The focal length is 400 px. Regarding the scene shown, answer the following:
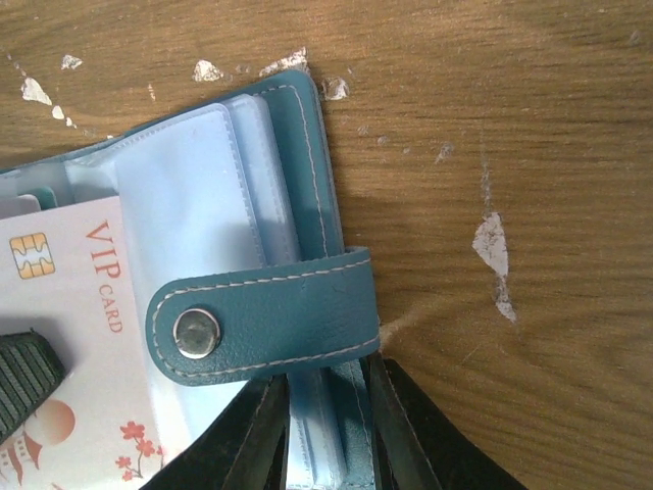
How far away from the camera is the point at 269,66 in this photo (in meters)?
0.094

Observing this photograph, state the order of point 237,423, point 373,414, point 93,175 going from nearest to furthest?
point 237,423 → point 373,414 → point 93,175

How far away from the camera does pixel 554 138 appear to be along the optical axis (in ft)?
0.247

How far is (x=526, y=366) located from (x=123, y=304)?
0.101 meters

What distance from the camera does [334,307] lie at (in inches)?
3.06

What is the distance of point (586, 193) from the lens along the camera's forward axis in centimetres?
7.5

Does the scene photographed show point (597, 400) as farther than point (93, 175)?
No

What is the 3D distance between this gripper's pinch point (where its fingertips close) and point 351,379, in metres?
0.005

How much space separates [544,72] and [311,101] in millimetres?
46

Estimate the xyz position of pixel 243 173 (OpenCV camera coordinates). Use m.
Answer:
(-0.019, -0.017, 0.090)

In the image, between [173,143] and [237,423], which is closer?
[237,423]

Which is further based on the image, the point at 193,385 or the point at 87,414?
the point at 87,414

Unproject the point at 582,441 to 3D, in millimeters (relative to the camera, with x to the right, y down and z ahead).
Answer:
(53, 41, 82)

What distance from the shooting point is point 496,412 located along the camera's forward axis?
0.088 m

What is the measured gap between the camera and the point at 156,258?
0.339 feet

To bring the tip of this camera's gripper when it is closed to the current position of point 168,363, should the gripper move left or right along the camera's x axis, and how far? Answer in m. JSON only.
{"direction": "left", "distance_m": 0.032}

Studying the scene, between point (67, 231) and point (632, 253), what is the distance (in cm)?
13.2

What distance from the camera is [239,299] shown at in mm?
77

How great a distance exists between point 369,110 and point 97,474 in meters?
0.124

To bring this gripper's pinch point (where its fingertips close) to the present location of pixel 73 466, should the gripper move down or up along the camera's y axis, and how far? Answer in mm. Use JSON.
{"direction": "down", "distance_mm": 30}

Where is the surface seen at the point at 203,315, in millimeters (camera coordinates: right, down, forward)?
(-24, 13, 77)

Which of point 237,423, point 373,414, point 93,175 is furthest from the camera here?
point 93,175

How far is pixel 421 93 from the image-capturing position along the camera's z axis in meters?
0.083

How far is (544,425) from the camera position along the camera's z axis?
85mm

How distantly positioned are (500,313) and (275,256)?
50mm

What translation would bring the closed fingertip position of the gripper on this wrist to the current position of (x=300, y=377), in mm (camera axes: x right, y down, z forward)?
(-7, -2, -2)

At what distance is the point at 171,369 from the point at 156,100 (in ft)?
0.237
